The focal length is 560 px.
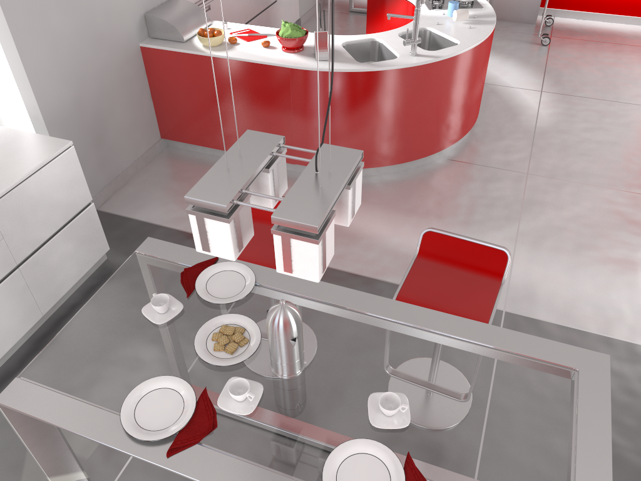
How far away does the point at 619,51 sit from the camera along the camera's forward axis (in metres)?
6.04

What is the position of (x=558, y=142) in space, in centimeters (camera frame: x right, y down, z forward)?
(198, -81, 462)

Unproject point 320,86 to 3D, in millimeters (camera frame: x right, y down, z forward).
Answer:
(2, -1047, 3782)

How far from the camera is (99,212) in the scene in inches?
157

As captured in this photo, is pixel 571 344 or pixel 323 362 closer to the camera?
pixel 323 362

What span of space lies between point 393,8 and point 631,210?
8.67 feet

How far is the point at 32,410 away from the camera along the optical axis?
1.61 m

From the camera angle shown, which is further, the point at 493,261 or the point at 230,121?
the point at 230,121

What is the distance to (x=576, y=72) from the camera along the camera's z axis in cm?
564

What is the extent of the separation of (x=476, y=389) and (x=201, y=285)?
3.25ft

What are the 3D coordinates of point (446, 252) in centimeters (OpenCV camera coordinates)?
(55, 5, 243)

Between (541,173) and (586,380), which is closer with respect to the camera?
(586,380)

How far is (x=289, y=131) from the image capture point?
4.08 m

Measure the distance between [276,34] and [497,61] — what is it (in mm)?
2985

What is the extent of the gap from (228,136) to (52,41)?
1.38 meters

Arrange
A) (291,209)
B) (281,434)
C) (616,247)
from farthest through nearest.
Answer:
(616,247) → (281,434) → (291,209)

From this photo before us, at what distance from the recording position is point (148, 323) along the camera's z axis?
1.86 meters

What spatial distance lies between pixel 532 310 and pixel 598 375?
1.58m

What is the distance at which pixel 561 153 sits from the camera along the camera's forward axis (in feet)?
14.7

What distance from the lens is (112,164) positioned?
4.09 m

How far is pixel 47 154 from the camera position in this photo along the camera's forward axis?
115 inches

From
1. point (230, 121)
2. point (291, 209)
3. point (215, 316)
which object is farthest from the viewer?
point (230, 121)

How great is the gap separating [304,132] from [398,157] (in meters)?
0.74
